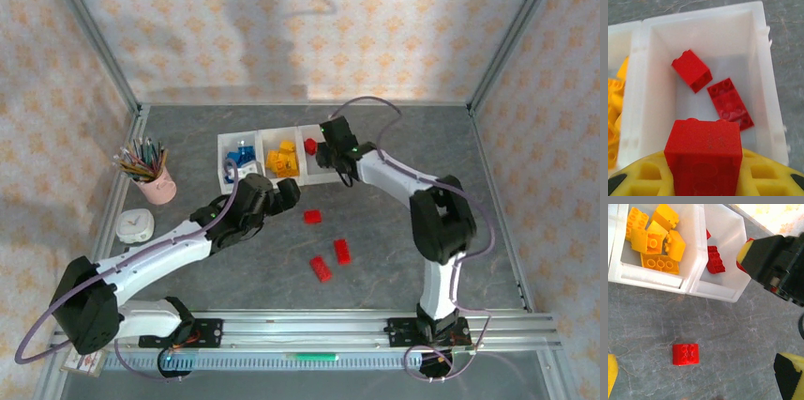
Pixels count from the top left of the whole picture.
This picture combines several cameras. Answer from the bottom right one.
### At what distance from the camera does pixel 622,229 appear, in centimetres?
~17.6 centimetres

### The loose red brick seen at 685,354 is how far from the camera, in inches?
~9.8 inches

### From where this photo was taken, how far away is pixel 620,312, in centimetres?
~22.4 centimetres

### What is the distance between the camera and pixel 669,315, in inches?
~10.7 inches

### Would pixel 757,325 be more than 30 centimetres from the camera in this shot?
yes

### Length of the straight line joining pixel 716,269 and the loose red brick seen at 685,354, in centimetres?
~18.5 centimetres

